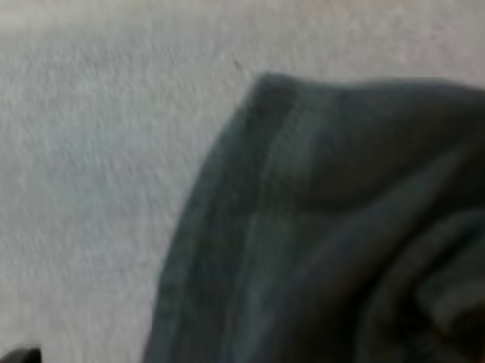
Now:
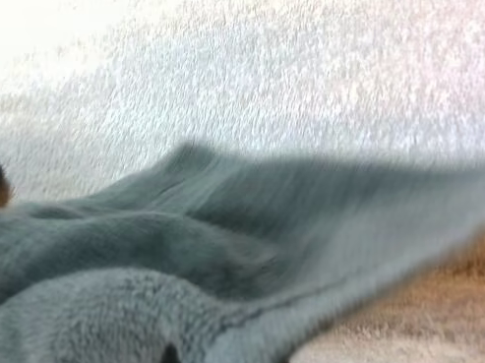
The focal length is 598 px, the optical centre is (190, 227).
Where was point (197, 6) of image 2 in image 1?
[77, 156]
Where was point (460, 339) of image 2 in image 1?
out of view
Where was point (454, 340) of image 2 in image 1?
out of view
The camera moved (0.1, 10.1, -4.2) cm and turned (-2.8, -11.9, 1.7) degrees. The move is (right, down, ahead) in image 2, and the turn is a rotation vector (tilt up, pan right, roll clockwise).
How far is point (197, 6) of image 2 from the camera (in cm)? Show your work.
Match in image 1: (77, 156)
Lens distortion: small
Without the rotation = (77, 156) rotated by (2.8, 11.9, -1.7) degrees = (200, 129)
Parallax in y = 129 - 6 = 123 px
Pixels from centre = 129 - 227 = -98 px
Depth = (focal length * move down - pixels from centre * move ahead) / parallax = (598 * 10.1 - (-98) * (-4.2)) / 123 = (6039.8 - 411.6) / 123 = 5628.2 / 123 = 45.8 cm
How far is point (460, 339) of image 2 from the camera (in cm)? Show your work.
Match in image 1: out of view, so can't triangulate
Depth ≈ 31.9 cm
